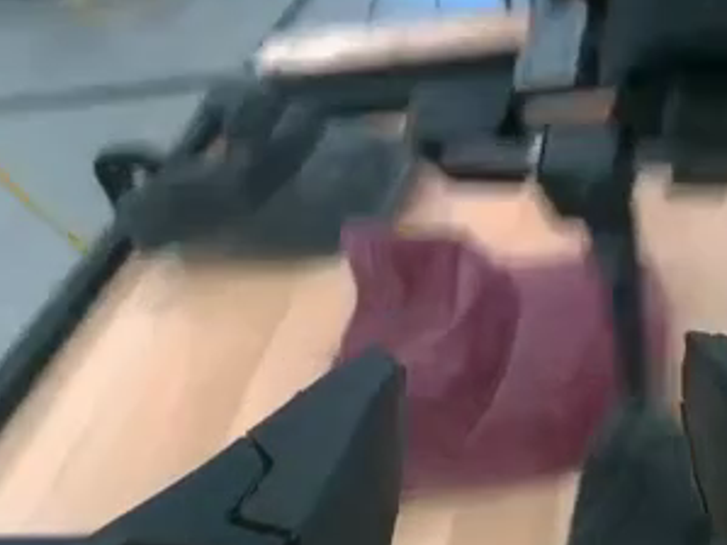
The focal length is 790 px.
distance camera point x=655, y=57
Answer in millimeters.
183

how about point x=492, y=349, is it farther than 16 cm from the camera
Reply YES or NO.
YES

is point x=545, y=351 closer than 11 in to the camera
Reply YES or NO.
NO

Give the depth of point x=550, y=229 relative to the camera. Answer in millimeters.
501

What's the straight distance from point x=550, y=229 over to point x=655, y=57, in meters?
0.323

